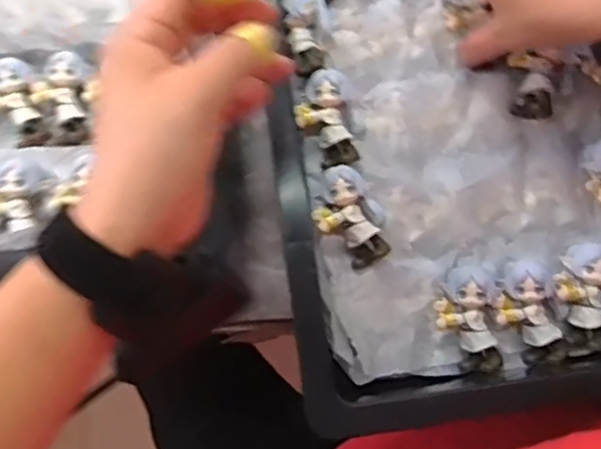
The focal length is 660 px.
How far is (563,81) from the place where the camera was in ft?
1.417

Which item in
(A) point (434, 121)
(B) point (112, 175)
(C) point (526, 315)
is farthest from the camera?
(A) point (434, 121)

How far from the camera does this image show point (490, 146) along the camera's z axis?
1.406 feet

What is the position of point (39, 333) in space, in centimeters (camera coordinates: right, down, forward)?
(-9.7, 4.1, 24.3)

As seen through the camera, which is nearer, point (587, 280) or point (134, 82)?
point (134, 82)

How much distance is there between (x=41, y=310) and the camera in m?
0.242

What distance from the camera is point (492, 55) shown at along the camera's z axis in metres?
0.401

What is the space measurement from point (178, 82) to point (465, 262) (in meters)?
0.234

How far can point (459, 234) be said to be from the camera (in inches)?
16.51

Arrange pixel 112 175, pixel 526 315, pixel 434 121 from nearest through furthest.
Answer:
1. pixel 112 175
2. pixel 526 315
3. pixel 434 121

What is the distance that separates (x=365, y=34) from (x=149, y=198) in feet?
0.859

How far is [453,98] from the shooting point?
0.436m

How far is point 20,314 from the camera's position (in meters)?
0.241

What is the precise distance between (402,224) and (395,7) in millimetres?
152

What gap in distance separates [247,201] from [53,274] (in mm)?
225

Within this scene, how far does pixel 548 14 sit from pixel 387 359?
21.1 centimetres

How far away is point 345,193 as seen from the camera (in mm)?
401

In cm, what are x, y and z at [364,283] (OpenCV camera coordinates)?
(4.0, 3.6, 40.7)

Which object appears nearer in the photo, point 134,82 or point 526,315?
point 134,82

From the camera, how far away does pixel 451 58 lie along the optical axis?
45.0cm

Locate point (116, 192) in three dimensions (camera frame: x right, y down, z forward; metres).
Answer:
(-0.069, -0.012, 0.246)

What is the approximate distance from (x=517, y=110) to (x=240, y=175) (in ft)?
0.622

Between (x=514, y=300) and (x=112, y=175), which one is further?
(x=514, y=300)
